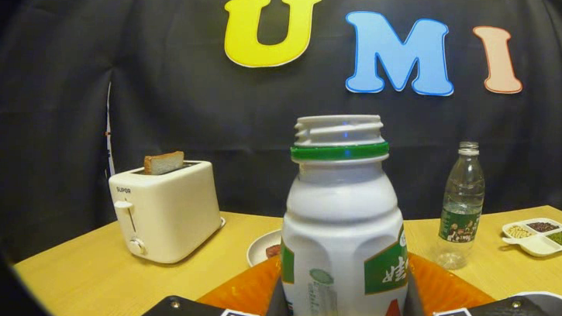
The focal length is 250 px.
[INFO] range the orange mat at (x=448, y=290) to the small plate at (x=262, y=245) (meters): 0.326
[INFO] range to the point at (x=226, y=245) (meters): 0.442
[INFO] more distant of the point at (x=539, y=33) / the white bottle at (x=343, y=252): point at (x=539, y=33)
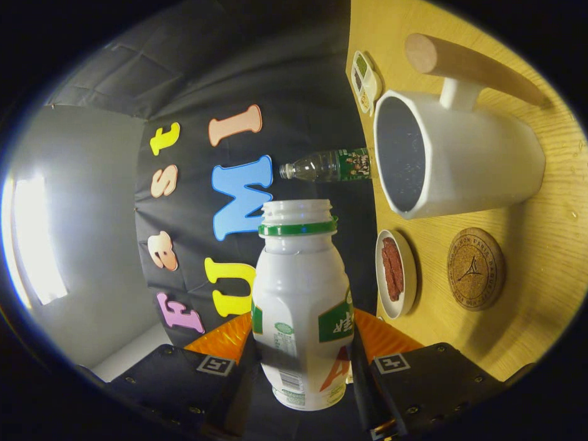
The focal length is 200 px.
[INFO] range the white juice bottle at (x=302, y=299) to the white cup at (x=464, y=160) (meters): 0.091
[INFO] range to the white juice bottle at (x=302, y=299) (meters): 0.084
[INFO] more distant of the round cork coaster at (x=476, y=269) / the white cup at (x=464, y=160): round cork coaster
